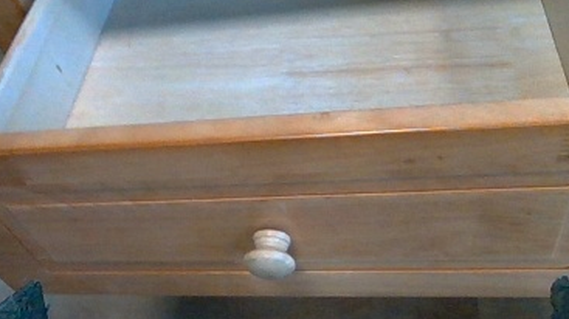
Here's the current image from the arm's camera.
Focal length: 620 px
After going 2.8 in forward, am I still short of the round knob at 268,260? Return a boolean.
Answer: True
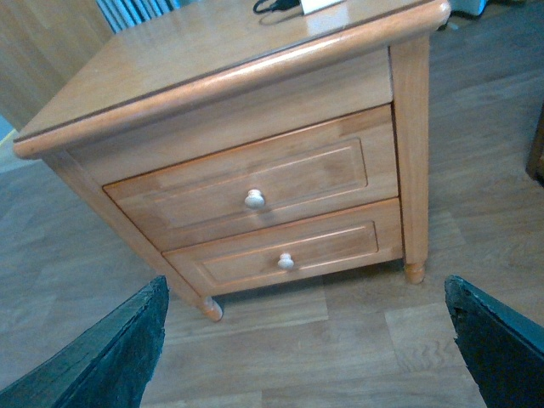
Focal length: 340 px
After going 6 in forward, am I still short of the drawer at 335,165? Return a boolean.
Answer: True
